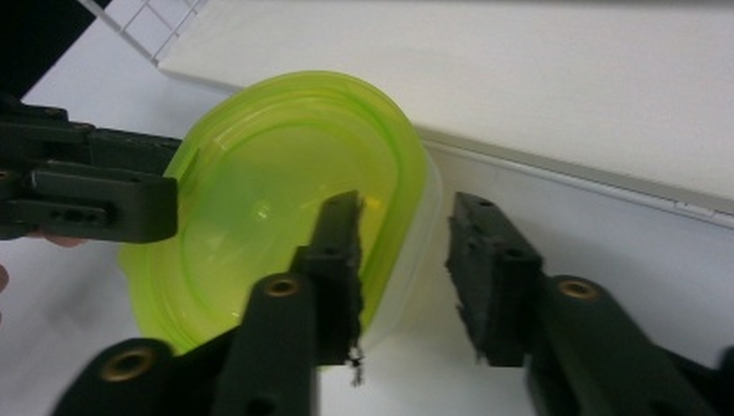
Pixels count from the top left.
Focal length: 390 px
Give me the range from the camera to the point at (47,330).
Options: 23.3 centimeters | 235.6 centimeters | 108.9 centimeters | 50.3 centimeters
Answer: 23.3 centimeters
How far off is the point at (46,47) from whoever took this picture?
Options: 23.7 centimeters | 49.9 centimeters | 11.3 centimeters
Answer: 49.9 centimeters
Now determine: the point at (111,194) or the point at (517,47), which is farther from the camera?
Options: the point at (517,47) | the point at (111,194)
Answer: the point at (517,47)
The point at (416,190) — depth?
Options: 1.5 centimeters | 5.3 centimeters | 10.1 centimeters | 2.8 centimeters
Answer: 10.1 centimeters
